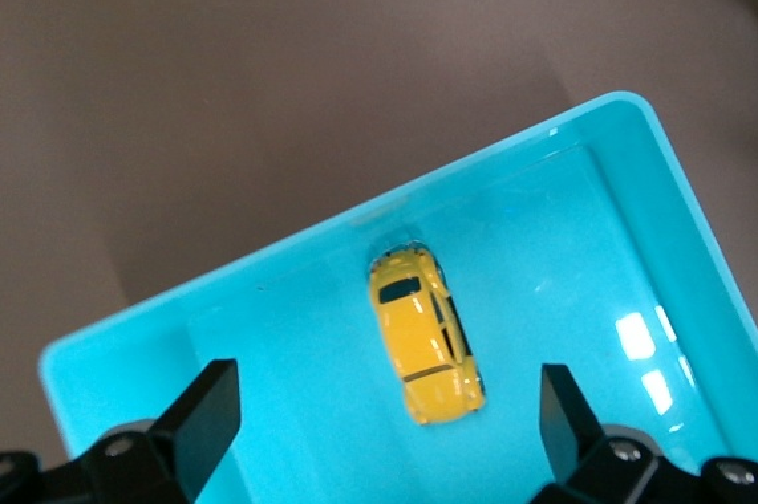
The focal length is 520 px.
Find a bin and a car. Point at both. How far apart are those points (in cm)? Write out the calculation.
Bin: pixel (690, 227), depth ~ 21.6 cm
Car: pixel (425, 334), depth ~ 29.6 cm
Gap in the image plane ~ 13.2 cm
Depth gap = 29.6 - 21.6 = 8.0 cm
Distance = sqrt(gap in the image plane**2 + depth gap**2) = sqrt(13.2**2 + 8.0**2) = 15.4 cm
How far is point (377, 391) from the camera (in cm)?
33.4
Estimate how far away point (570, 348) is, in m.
0.314
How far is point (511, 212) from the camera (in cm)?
32.1
